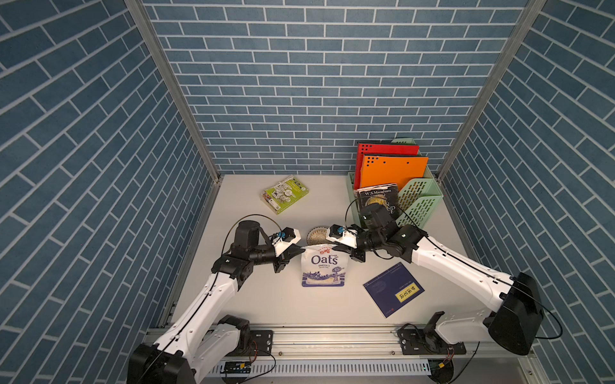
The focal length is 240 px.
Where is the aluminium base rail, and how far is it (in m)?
(293, 344), 0.764 m
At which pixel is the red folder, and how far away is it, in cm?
(363, 149), 93.5 cm
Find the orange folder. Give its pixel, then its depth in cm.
(375, 170), 90.4 cm
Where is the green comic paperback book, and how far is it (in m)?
(278, 196), 1.107 m
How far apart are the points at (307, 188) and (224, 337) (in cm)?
71.8
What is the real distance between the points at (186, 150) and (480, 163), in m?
1.230
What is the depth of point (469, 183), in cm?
105.0
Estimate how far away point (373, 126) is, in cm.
104.2
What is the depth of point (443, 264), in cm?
49.7
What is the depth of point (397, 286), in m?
0.864
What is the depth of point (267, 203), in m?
1.091
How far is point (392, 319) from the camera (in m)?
0.811
